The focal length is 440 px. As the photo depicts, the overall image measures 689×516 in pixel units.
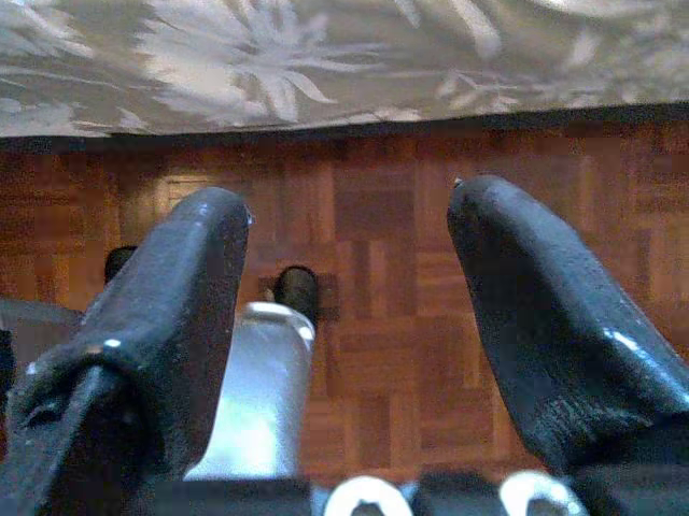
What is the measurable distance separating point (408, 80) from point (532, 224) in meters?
0.40

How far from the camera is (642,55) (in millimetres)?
454

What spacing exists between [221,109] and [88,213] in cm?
36.6

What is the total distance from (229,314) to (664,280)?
2.929ft

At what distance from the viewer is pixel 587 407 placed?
6.0 cm

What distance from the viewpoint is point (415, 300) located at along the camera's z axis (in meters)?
0.73

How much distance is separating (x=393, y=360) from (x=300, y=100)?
18.10 inches

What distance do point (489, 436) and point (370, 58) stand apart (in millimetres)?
653

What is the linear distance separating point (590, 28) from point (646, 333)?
437mm

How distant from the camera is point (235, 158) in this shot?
2.261 ft

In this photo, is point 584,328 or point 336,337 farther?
point 336,337

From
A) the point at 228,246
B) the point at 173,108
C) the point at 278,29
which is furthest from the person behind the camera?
the point at 173,108

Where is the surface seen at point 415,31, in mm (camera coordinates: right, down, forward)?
(63, -183, 361)

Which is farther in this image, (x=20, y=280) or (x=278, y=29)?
(x=20, y=280)

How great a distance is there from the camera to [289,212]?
0.70 meters

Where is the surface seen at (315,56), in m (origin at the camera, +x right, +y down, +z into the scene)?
(-0.021, -0.173, 0.386)

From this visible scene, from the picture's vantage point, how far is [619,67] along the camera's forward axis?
1.544 ft

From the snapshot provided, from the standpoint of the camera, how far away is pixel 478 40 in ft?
1.25

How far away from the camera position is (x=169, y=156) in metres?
0.68

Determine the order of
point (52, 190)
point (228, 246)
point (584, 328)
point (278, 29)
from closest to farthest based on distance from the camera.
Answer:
point (584, 328), point (228, 246), point (278, 29), point (52, 190)

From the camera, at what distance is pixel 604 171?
2.413ft

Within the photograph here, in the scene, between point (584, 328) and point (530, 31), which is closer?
point (584, 328)

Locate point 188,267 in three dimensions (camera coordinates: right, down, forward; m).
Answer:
(-0.023, 0.003, 0.065)
